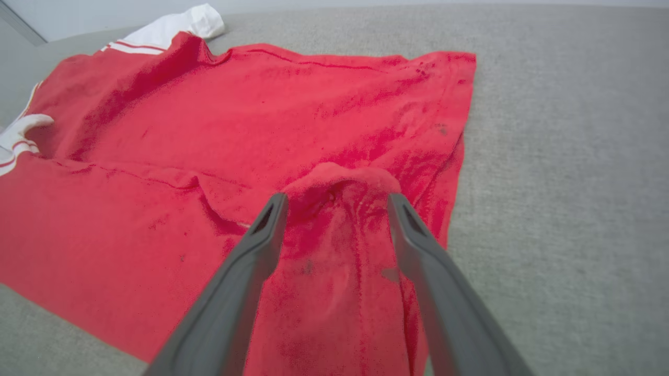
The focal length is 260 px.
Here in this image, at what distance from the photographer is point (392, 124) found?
6.09 inches

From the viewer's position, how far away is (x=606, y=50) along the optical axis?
179 millimetres

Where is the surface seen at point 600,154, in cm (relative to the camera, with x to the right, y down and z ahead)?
(14.5, -1.7, 13.3)

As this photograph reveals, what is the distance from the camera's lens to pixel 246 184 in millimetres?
154

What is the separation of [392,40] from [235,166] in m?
0.170

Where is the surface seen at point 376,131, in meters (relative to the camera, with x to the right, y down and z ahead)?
(0.025, -0.032, 0.154)

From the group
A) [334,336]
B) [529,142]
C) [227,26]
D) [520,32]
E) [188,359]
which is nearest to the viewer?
[188,359]

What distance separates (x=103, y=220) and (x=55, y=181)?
0.219 feet

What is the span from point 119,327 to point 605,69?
13.25 inches

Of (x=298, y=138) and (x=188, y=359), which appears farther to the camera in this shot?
(x=298, y=138)

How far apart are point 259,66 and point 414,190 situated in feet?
0.549

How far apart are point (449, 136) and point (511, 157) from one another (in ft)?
0.123

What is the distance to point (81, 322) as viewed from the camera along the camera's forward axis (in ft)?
0.424

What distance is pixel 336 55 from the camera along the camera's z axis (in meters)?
0.208

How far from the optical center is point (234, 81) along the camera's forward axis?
21.3 cm

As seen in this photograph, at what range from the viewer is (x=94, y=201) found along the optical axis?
0.532 ft

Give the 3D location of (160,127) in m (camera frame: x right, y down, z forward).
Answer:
(-0.134, -0.045, 0.196)

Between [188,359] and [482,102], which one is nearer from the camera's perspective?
[188,359]

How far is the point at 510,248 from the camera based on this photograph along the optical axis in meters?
0.116

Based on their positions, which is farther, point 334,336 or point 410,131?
point 410,131

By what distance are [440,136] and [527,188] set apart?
0.168 ft

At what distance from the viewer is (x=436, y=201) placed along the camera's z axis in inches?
5.13

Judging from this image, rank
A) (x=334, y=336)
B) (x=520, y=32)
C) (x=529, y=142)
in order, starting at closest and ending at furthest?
1. (x=334, y=336)
2. (x=529, y=142)
3. (x=520, y=32)
